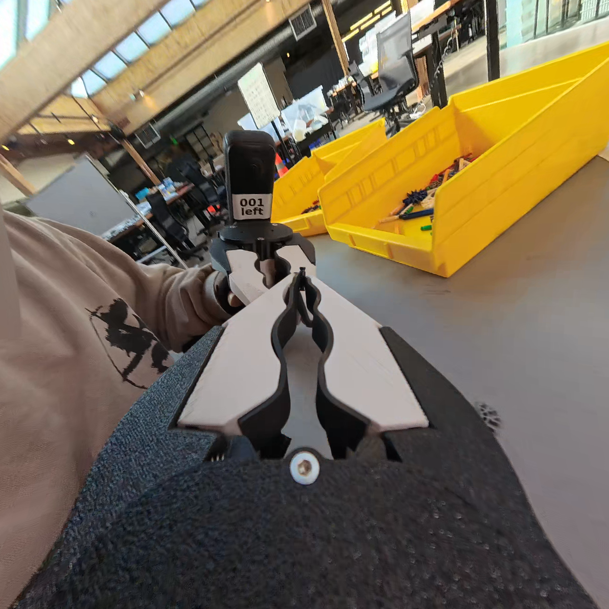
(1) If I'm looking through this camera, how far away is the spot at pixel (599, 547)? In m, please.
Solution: 0.11 metres.
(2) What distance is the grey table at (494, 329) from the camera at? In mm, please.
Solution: 208 millimetres.
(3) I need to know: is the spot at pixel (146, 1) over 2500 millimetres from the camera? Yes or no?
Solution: Yes.
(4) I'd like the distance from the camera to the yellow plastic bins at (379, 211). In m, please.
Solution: 0.42 metres.
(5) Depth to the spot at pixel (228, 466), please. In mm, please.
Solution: 52 millimetres.
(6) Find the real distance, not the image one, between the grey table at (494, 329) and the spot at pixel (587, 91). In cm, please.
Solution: 24 centimetres.
